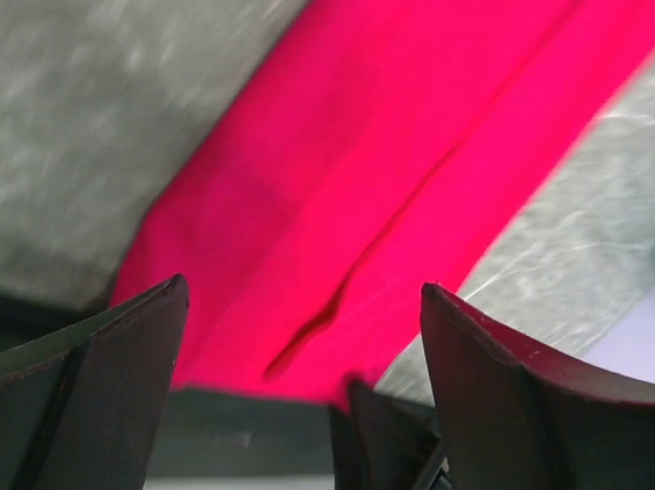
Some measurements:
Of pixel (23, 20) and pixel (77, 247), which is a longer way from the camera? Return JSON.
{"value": "pixel (77, 247)"}
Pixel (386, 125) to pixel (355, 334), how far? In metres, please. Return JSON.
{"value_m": 0.166}
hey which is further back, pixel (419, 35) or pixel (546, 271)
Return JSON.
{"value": "pixel (546, 271)"}
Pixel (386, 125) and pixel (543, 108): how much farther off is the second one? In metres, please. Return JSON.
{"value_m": 0.055}
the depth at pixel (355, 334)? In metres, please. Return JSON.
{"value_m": 0.344}
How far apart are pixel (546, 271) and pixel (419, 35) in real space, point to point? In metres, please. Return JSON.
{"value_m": 0.343}
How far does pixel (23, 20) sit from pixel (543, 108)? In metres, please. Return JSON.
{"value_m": 0.288}
